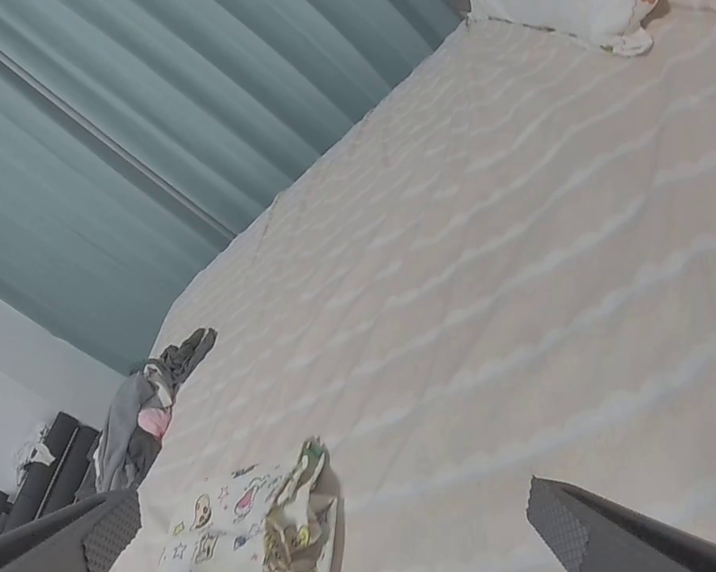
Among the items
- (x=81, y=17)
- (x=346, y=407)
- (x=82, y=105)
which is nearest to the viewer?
(x=346, y=407)

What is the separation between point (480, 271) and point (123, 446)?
88.3cm

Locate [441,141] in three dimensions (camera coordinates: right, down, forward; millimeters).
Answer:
(146, -247, 682)

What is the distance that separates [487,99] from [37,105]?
186.4 cm

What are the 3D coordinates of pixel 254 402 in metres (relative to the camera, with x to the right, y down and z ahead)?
(-0.161, 0.184, 0.617)

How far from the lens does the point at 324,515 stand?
364 mm

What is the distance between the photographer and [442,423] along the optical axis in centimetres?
34.6

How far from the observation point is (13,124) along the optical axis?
4.749ft

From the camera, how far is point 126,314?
7.321 ft

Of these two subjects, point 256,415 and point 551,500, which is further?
point 256,415

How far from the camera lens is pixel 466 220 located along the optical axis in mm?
499

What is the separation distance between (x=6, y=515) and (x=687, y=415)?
2.937m

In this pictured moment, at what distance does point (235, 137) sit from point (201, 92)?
0.736 feet

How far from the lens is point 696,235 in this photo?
0.260 m

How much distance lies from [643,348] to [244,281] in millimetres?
979

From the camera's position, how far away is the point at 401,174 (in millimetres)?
724

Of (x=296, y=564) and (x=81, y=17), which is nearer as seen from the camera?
(x=296, y=564)

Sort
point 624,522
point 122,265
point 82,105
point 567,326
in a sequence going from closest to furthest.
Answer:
point 624,522 → point 567,326 → point 82,105 → point 122,265

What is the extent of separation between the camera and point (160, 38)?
1.293 meters

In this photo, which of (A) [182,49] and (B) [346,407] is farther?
(A) [182,49]

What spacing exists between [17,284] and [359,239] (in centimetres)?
255.3

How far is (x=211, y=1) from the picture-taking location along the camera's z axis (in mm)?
1225

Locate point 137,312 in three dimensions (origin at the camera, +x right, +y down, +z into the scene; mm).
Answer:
(-1305, 157, 2223)
